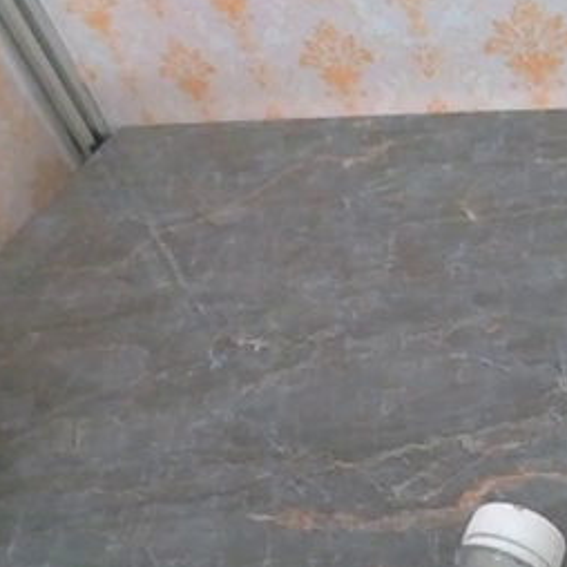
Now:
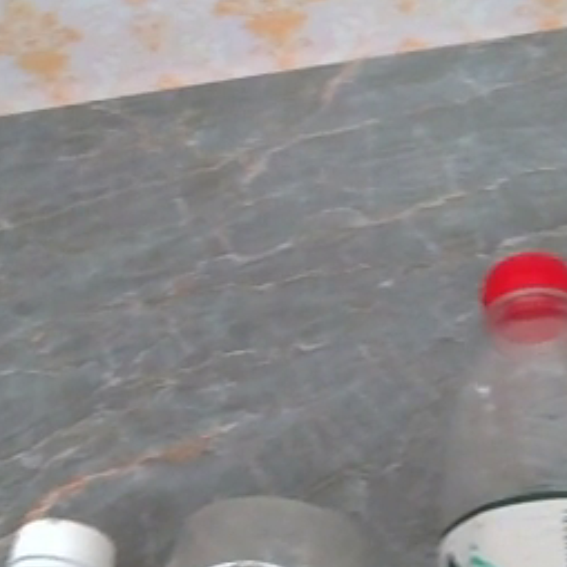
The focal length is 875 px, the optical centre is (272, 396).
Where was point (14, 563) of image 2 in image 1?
[471, 537]
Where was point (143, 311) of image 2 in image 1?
out of view
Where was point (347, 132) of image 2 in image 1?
out of view
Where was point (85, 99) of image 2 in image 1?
out of view
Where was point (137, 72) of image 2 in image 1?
out of view
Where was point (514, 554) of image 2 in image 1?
out of view
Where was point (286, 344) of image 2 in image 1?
out of view
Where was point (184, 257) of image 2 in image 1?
out of view
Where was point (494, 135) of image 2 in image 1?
out of view
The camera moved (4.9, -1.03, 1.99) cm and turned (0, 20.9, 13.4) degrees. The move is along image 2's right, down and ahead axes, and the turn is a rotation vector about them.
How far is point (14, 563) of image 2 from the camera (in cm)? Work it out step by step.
Same point in image 1: (471, 537)
Lens distortion: small
Corrected for the turn = (471, 537) rotated by (0, -20.9, -13.4) degrees = (177, 522)
Parallax in x = 177 − 14 = 163 px
Pixels from centre = 177 − 272 = -95 px
Depth = (focal length × move right − pixels from centre × move ahead) / parallax = (875 × 4.9 − (-95) × 1.99) / 163 = (4287.5 − (-189.05)) / 163 = 4476.55 / 163 = 27.5 cm
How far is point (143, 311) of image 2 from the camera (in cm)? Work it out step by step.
Same point in image 1: out of view, so can't triangulate
Estimated depth ≈ 39.3 cm
